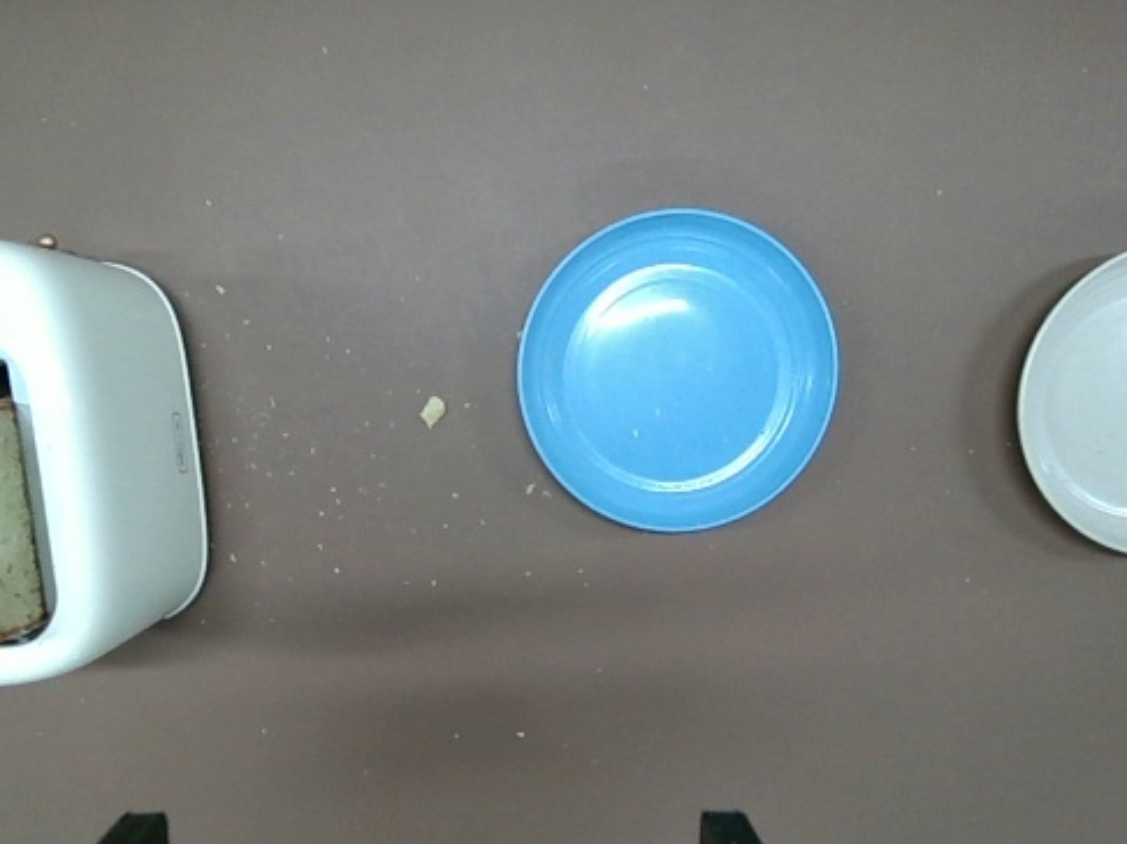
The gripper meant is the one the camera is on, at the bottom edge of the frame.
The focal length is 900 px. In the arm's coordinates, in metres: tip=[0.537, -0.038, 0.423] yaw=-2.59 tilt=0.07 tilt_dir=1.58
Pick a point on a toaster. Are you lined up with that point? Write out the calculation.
Toaster: pixel (128, 448)
Spot straight below the gripper: (502, 489)
Gap right in the picture: about -0.196 m
Gap up in the picture: about 0.042 m
Picture right, in the arm's axes = (cos(yaw), sin(yaw)) = (cos(-2.59), sin(-2.59)) = (-0.852, -0.524)
Picture up, in the arm's axes = (-sin(yaw), cos(yaw)) = (0.524, -0.852)
Move = gap right * picture right + gap up * picture up = -0.196 * (-0.852, -0.524) + 0.042 * (0.524, -0.852) = (0.189, 0.067) m
Goal = tip + move = (0.537, -0.038) + (0.189, 0.067) = (0.726, 0.029) m
Distance to move = sqrt(0.189^2 + 0.067^2) = 0.201 m
Lined up (within 0.02 m)? 0.201 >= 0.02, so no
